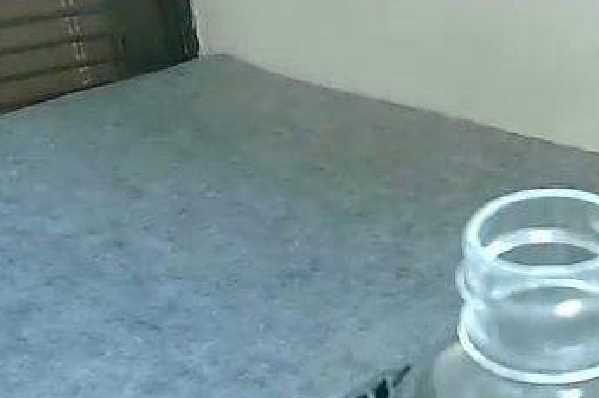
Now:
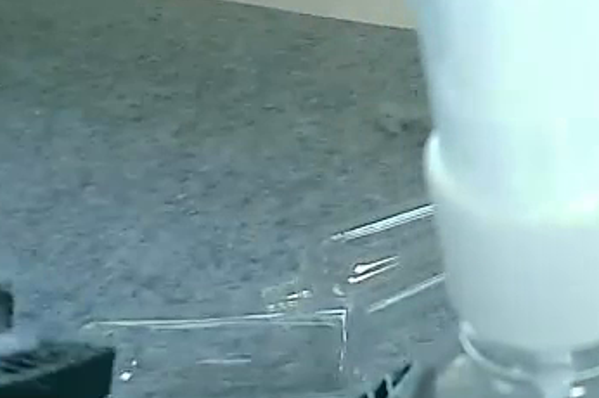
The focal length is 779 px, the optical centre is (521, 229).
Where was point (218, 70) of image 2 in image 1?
[434, 177]
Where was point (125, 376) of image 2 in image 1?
out of view
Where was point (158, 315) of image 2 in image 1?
out of view
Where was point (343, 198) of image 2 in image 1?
hidden
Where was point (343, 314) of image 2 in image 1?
out of view
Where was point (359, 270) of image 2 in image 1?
hidden
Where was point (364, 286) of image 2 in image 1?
out of view
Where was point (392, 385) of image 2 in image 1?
on the gripper
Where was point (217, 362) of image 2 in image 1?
out of view
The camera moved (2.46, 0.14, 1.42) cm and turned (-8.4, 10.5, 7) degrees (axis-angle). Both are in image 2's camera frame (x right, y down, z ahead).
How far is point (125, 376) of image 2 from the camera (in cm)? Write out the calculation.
Same point in image 1: out of view, so can't triangulate
Depth by eye ≈ 27.8 cm
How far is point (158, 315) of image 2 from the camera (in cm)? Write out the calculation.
Same point in image 1: out of view, so can't triangulate
Depth by eye ≈ 30.3 cm
